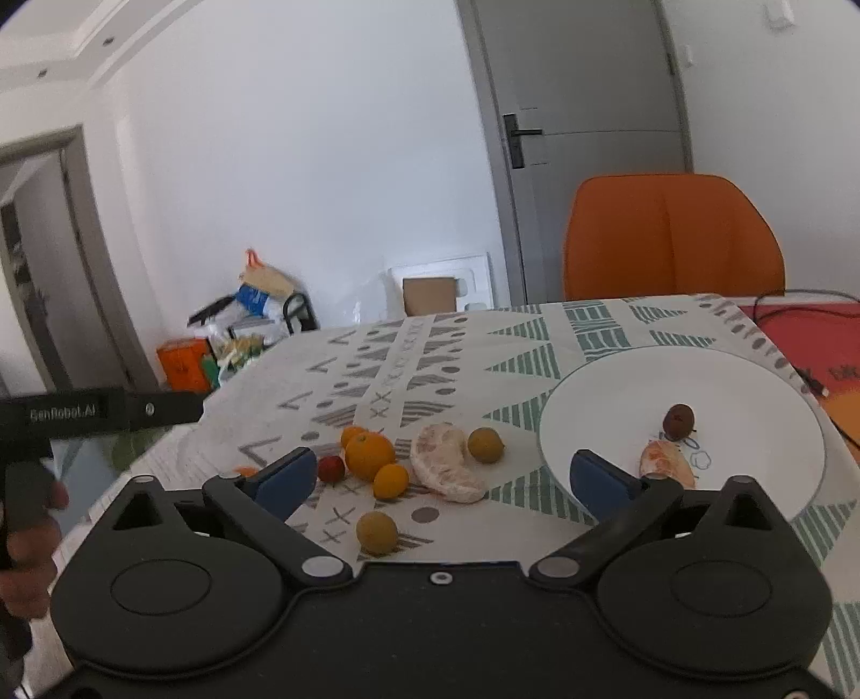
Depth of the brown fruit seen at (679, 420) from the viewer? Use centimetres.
approximately 25 centimetres
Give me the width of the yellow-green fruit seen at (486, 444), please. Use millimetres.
approximately 26 millimetres
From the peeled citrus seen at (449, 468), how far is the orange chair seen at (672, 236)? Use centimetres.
approximately 70 centimetres
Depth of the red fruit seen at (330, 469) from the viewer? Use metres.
approximately 0.30 metres
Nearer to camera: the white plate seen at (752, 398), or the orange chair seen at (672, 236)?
the white plate
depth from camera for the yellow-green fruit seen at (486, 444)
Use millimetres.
approximately 288 millimetres
